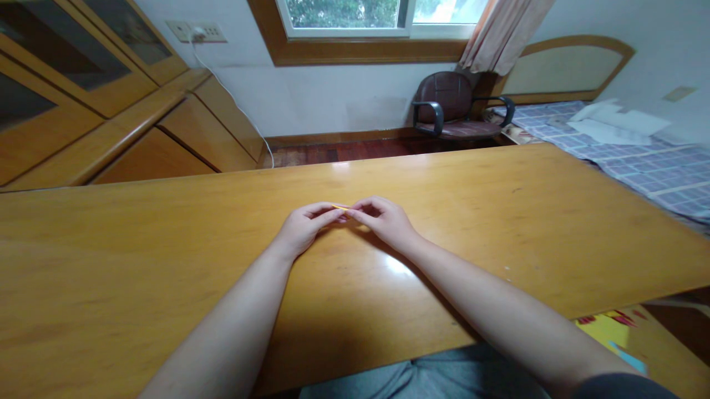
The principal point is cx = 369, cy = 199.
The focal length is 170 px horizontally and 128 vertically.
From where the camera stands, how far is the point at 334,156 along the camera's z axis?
1.637 metres

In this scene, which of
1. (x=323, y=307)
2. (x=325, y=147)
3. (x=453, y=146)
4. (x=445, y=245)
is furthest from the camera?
(x=453, y=146)

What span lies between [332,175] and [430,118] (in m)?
1.312

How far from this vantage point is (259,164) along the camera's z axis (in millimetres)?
1458

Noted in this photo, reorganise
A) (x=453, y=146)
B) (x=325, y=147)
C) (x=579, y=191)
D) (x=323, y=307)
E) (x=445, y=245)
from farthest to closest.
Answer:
(x=453, y=146) → (x=325, y=147) → (x=579, y=191) → (x=445, y=245) → (x=323, y=307)

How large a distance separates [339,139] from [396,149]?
57.8cm

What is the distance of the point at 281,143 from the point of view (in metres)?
1.658

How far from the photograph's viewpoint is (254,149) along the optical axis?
134.9 cm

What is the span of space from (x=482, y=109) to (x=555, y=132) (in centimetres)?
55.4

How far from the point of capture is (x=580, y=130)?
1.150 m

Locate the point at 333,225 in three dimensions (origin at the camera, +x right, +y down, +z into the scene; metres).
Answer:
(-0.071, 0.069, 0.345)

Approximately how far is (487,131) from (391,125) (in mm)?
838

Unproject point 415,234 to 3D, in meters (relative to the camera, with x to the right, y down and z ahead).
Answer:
(0.074, 0.076, 0.276)

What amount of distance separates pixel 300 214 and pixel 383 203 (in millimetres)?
135

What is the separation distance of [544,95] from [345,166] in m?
1.944

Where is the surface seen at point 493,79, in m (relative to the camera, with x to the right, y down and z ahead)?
(0.918, -1.186, 1.282)

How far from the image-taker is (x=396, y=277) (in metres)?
0.286

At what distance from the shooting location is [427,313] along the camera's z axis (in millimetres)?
254

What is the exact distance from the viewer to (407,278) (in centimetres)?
28.5

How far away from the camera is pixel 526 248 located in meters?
0.323

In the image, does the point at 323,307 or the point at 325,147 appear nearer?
the point at 323,307

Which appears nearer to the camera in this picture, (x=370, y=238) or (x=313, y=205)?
(x=313, y=205)

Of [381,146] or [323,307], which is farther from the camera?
[381,146]
